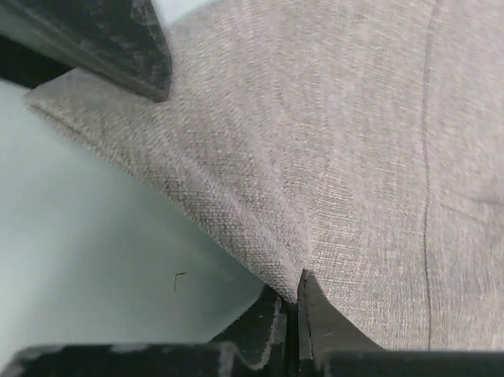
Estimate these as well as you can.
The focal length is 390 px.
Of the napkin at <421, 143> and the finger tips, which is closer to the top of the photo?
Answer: the napkin at <421, 143>
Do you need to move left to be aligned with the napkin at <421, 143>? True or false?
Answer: false
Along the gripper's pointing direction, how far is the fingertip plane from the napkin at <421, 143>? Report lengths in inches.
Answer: 3.5
